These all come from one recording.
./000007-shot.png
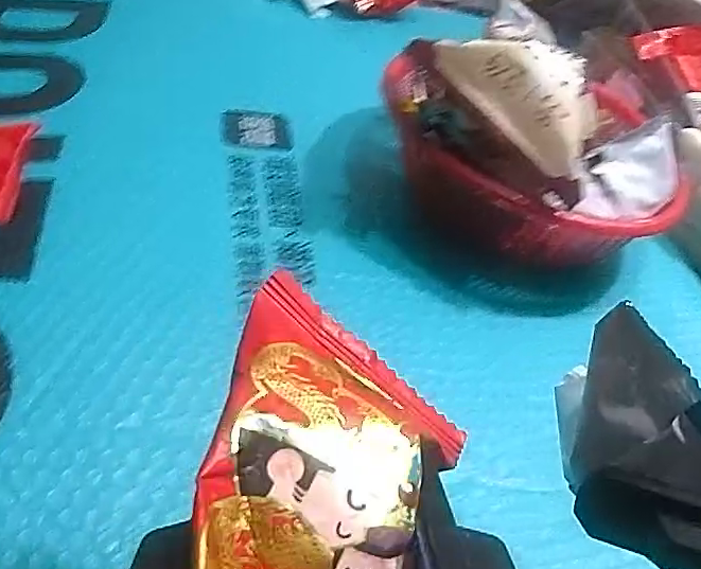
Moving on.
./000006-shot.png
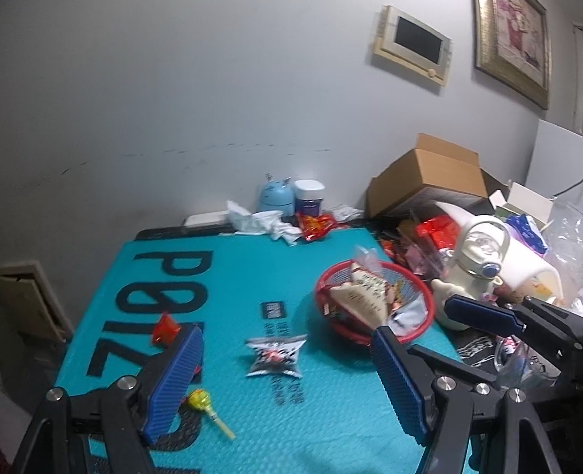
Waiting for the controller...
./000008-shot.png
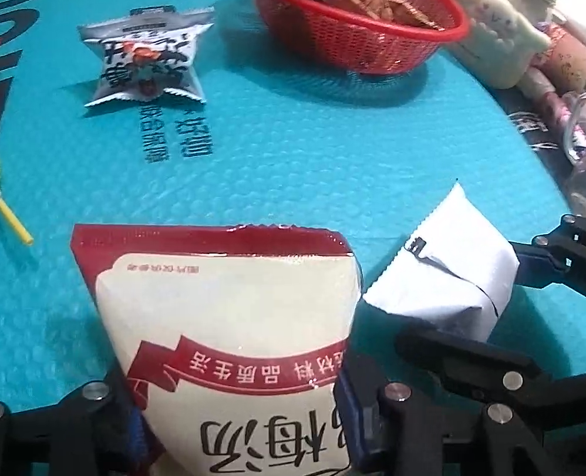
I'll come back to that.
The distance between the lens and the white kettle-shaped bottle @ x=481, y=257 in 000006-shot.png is 33.1cm.
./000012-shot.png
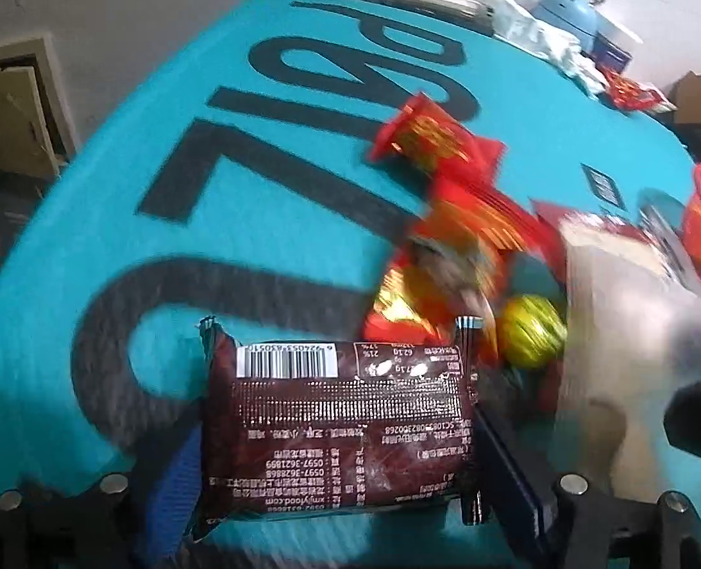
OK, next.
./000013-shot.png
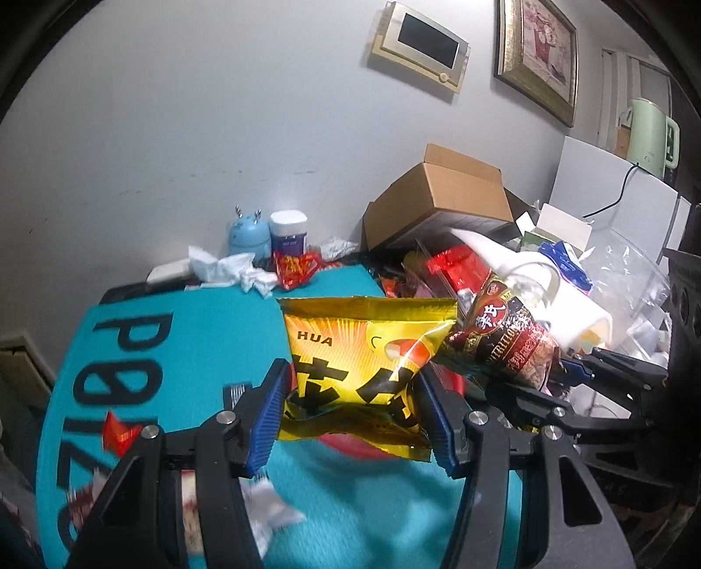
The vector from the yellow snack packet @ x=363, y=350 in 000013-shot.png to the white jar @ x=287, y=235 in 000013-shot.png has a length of 43.1cm.
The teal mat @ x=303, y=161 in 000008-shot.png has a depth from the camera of 18.4cm.
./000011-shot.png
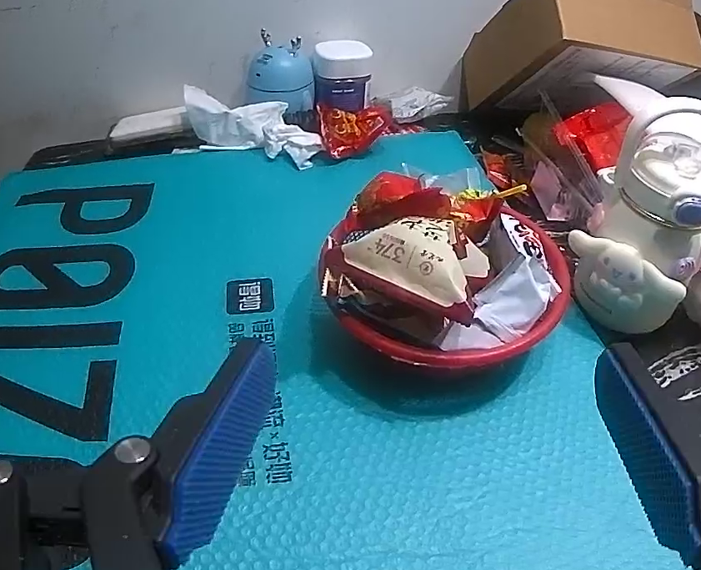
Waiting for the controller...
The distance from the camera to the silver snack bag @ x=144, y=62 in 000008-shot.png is 15.9cm.
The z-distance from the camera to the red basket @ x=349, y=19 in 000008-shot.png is 17.3cm.
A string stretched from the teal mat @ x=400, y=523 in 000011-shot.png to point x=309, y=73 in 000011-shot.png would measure 50.1cm.
